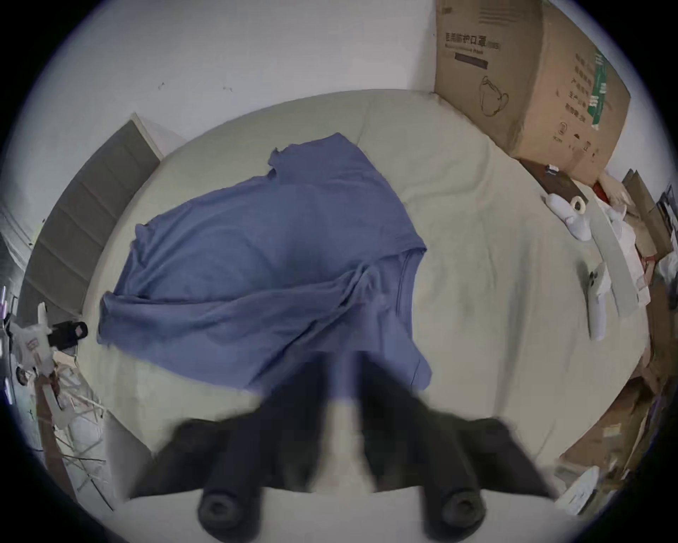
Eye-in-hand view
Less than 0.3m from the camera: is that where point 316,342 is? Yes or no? yes
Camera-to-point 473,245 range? 0.22m
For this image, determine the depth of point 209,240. 0.29m
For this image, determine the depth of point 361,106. 0.49m
